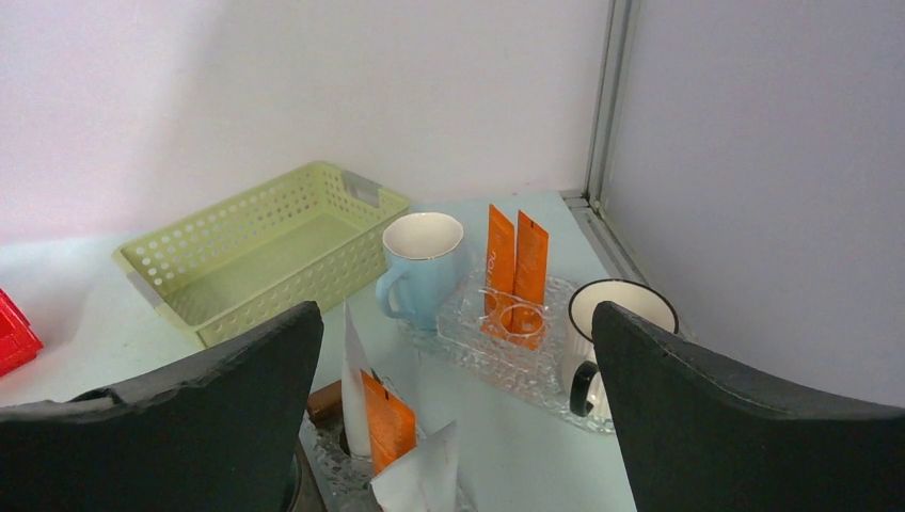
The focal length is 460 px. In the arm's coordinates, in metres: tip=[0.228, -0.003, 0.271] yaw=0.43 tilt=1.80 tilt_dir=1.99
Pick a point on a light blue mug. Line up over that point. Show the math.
Light blue mug: pixel (423, 239)
Where the gripper would land: below the image
Offset right in the image ≈ -0.050 m
Offset up in the image ≈ 0.295 m
Image right, in the arm's axes = (cos(yaw), sin(yaw)) = (cos(0.43), sin(0.43)) = (0.909, 0.417)
Image up, in the arm's axes = (-sin(yaw), cos(yaw)) = (-0.417, 0.909)
Move = offset right * image right + offset up * image up = -0.050 * (0.909, 0.417) + 0.295 * (-0.417, 0.909) = (-0.168, 0.247) m
Target = tip + move = (0.228, -0.003) + (-0.168, 0.247) = (0.060, 0.244) m
Length of the move = sqrt((-0.168)^2 + 0.247^2) = 0.299 m
Lined up before moving (within 0.02 m)? 0.299 >= 0.02, so no
